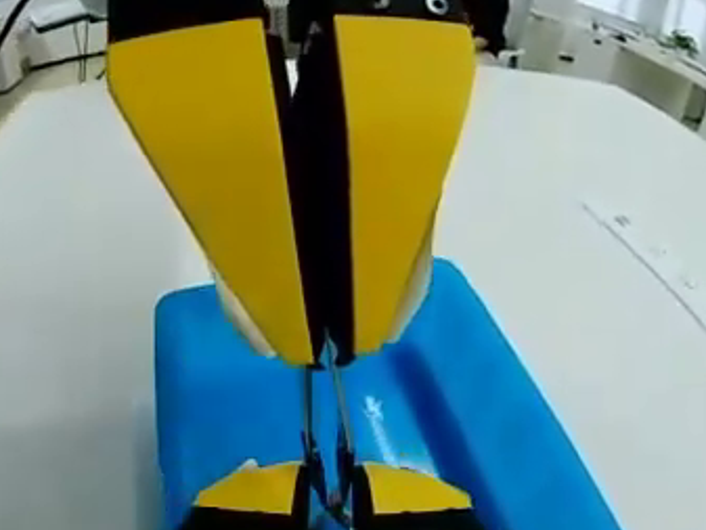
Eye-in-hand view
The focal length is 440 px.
depth from camera for the surface at x=40, y=42
(Unit: cm) Just the number. Answer: 304.4
From the camera's point of view, is the surface at x=627, y=5 or the surface at x=585, y=340 farther away? Answer: surface at x=627, y=5
Which would the camera see as farther away: the surface at x=524, y=153 or the surface at x=627, y=420? Answer: surface at x=524, y=153
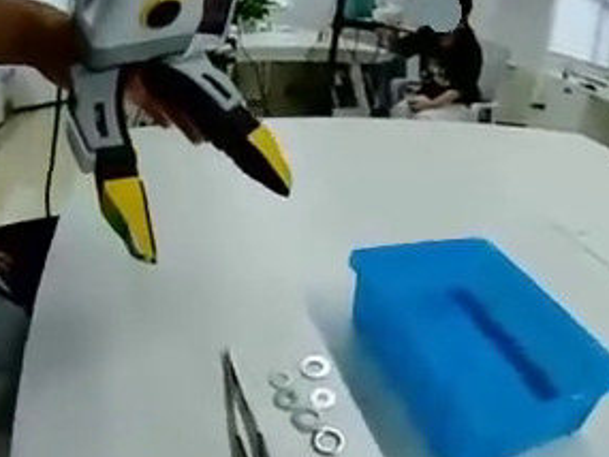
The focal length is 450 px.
depth from camera for the surface at x=142, y=99
(Unit: cm) Just the number. Answer: 30.0
From the camera's point of view, is the blue plastic container at x=483, y=349 or the surface at x=261, y=58 farther away? Answer: surface at x=261, y=58
Which would the camera see as farther away: the surface at x=545, y=310 or the surface at x=364, y=176? Answer: surface at x=364, y=176
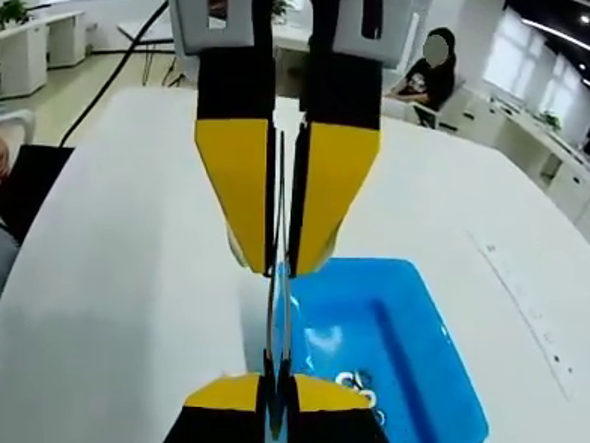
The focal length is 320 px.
depth from camera for the blue container at x=386, y=311
(Unit: cm) Just the number. Answer: 27.6
From the camera's point of view, is the surface at x=479, y=29 or the white table at x=97, y=317 farther away? Answer: surface at x=479, y=29
Which would the camera see as farther away: the surface at x=110, y=42 or the surface at x=422, y=146? Answer: surface at x=110, y=42
